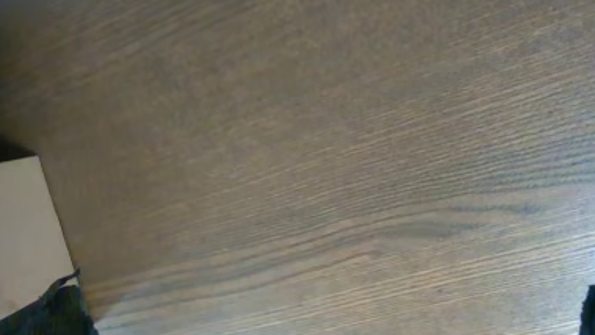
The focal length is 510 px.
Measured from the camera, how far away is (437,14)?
0.923 feet

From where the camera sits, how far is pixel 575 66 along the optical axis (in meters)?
0.264

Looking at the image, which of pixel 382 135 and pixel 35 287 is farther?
pixel 35 287

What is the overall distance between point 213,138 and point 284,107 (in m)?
0.054

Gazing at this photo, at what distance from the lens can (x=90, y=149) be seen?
1.224 ft

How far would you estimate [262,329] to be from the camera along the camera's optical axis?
35.7cm

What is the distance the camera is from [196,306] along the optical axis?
14.56 inches

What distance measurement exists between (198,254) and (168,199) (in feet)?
0.140

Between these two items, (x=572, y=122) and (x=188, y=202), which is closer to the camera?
(x=572, y=122)

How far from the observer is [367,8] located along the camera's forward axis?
0.293 metres

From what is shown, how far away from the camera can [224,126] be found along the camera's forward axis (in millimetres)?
337

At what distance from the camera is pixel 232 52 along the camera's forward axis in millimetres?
325

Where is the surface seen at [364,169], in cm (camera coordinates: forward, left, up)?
(31.3, -4.2, -0.1)

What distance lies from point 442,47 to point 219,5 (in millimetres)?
142

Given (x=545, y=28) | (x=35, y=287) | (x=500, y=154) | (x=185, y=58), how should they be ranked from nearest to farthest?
(x=545, y=28) < (x=500, y=154) < (x=185, y=58) < (x=35, y=287)

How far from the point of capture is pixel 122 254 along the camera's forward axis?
38.1 cm

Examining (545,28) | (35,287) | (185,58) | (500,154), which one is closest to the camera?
(545,28)

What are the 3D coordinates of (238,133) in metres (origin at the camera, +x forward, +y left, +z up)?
(0.335, 0.037, 0.022)

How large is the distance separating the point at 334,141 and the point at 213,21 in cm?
11.0

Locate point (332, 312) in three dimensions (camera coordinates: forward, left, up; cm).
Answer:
(33.8, -2.4, -9.4)

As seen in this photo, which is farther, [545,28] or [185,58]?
[185,58]

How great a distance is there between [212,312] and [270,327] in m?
0.043

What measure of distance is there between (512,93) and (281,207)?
0.524 feet
